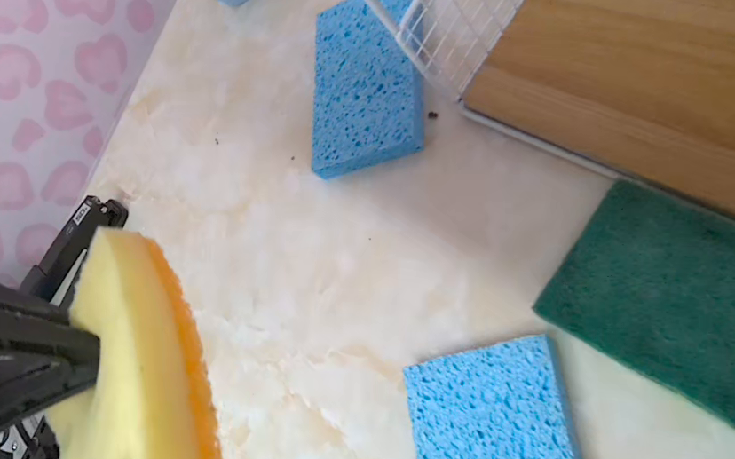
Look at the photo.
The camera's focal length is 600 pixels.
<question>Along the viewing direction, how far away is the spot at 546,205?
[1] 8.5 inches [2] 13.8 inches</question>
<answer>[2] 13.8 inches</answer>
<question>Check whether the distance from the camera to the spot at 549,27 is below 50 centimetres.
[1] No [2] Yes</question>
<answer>[2] Yes</answer>
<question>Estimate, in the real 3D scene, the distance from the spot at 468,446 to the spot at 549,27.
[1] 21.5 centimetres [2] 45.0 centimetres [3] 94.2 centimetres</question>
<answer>[1] 21.5 centimetres</answer>
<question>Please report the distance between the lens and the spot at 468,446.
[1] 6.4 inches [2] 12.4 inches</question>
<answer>[2] 12.4 inches</answer>
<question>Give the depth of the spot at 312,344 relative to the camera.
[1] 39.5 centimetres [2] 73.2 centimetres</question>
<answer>[1] 39.5 centimetres</answer>
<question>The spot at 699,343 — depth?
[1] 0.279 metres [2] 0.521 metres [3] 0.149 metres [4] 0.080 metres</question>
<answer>[1] 0.279 metres</answer>
